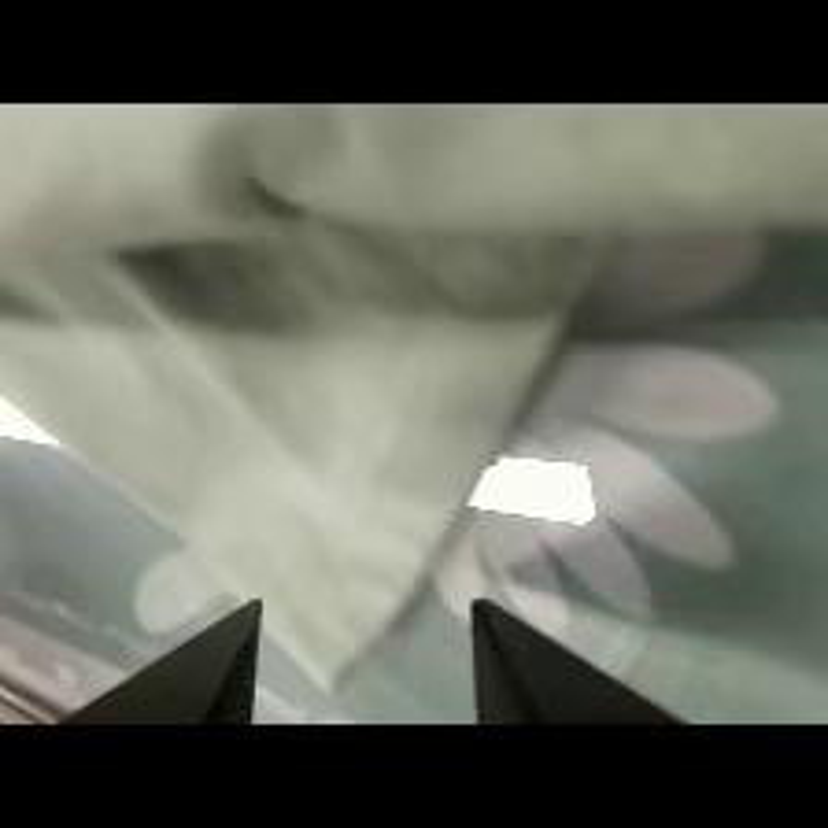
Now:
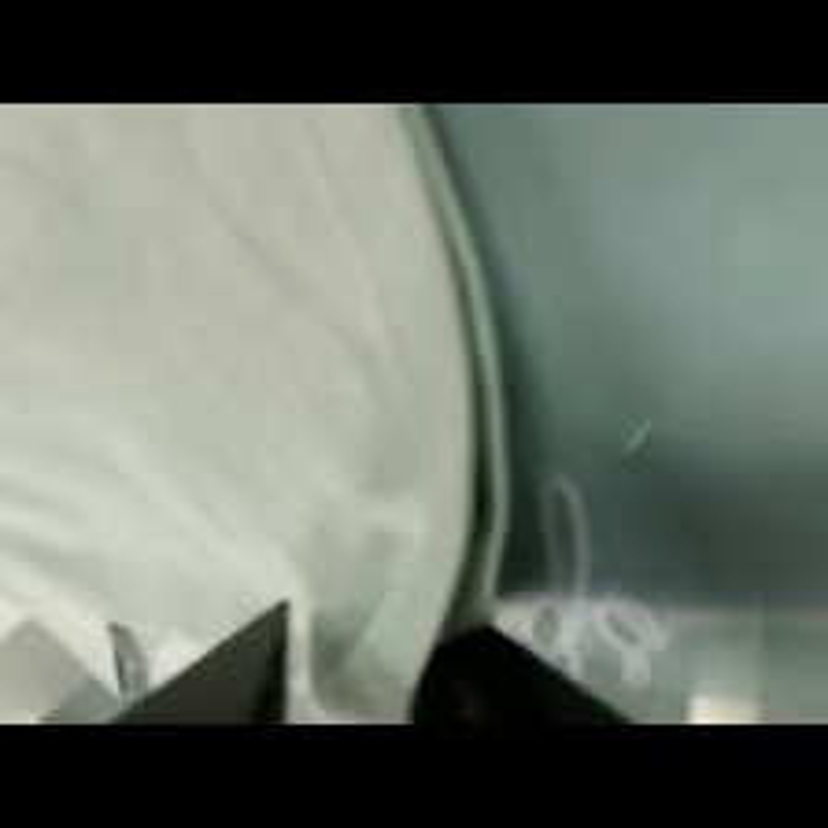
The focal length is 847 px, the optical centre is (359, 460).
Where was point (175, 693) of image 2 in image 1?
on the gripper
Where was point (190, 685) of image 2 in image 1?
on the gripper
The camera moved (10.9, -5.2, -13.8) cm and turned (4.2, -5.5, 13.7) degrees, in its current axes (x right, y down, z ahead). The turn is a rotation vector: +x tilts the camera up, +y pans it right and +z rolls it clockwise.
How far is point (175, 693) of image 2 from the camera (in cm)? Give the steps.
Same point in image 1: it moves with the camera, so can't triangulate
Estimated depth ≈ 14.0 cm
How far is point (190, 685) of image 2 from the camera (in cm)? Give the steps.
Same point in image 1: it moves with the camera, so can't triangulate
Estimated depth ≈ 14.2 cm
